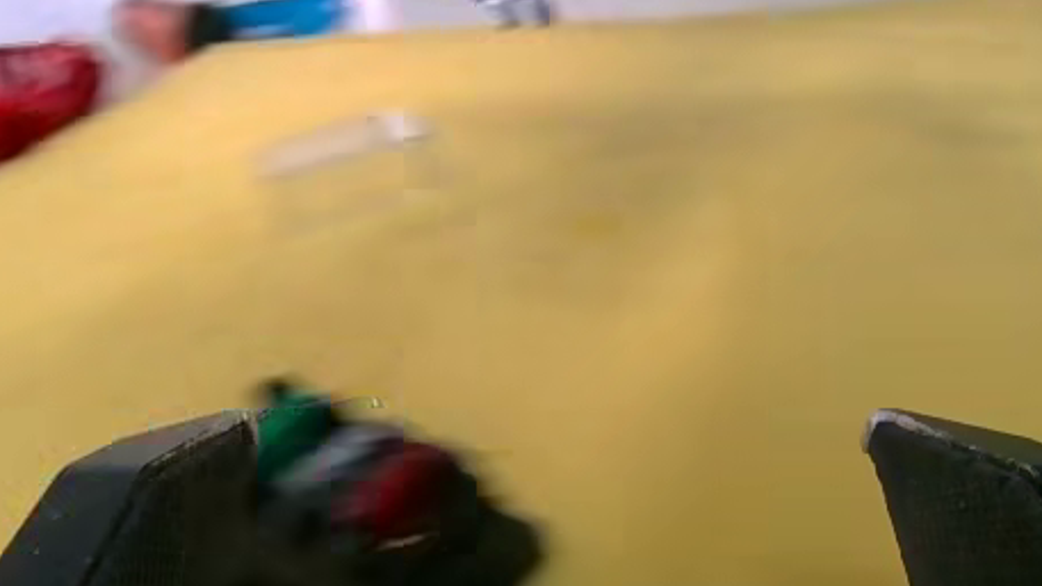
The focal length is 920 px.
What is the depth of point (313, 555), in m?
0.153
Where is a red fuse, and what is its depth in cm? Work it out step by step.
Location: (397, 498)
Opposite edges: (373, 538), (422, 445)
Span in the image = √((422 - 373)² + (538 - 445)²) = 105 px
Physical span ≈ 1.8 cm
Depth = focal length · physical span / span in the image = 920 · 1.8 / 105 = 15.8 cm
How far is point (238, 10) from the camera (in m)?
0.699
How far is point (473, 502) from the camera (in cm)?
16.3
